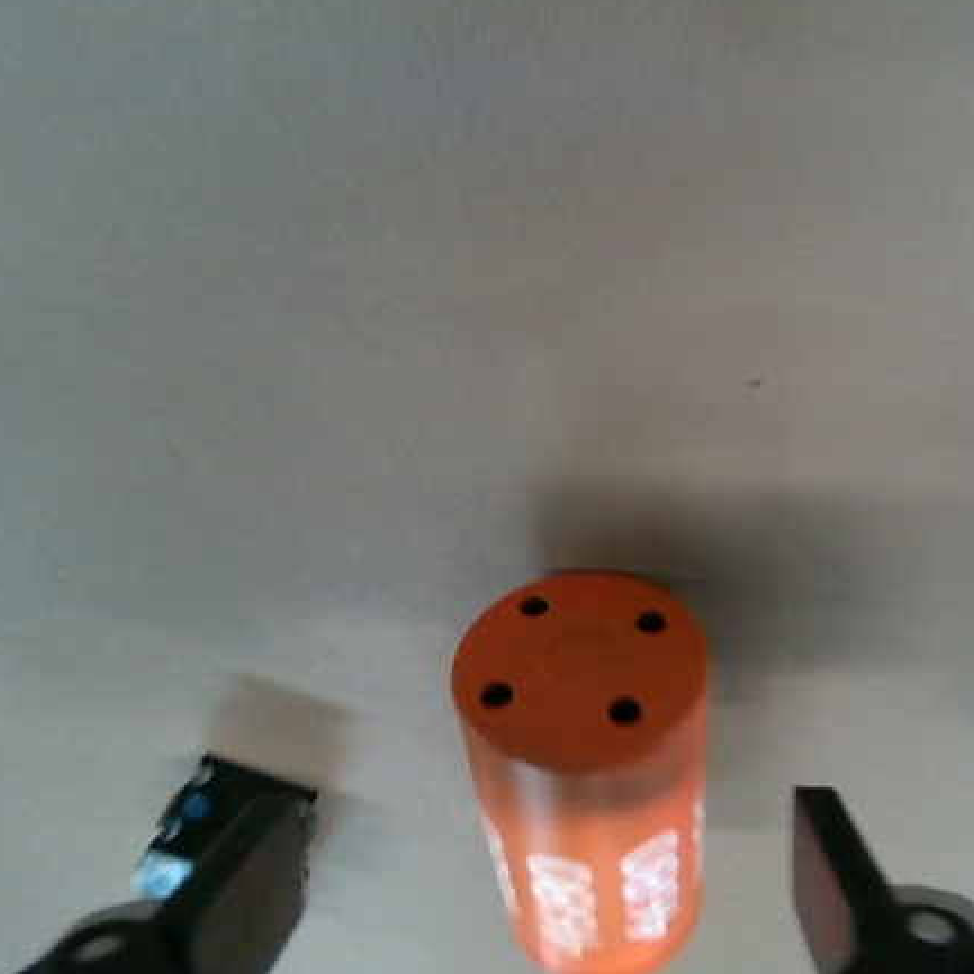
Question: The orange cylinder near <581, 675> within 1 centimeter of the fingers' ends? Answer yes or no.
Answer: no

